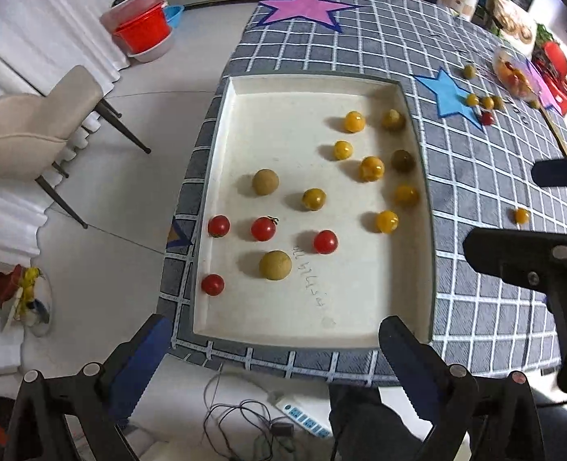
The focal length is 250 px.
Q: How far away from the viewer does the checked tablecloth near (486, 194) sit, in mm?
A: 235 mm.
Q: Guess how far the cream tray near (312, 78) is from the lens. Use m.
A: 0.262 m.
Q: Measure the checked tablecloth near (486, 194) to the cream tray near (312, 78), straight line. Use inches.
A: 10.2 in.
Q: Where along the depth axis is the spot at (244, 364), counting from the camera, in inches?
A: 8.3 in.
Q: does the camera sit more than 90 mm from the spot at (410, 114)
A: Yes.
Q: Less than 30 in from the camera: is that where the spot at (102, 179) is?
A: No.
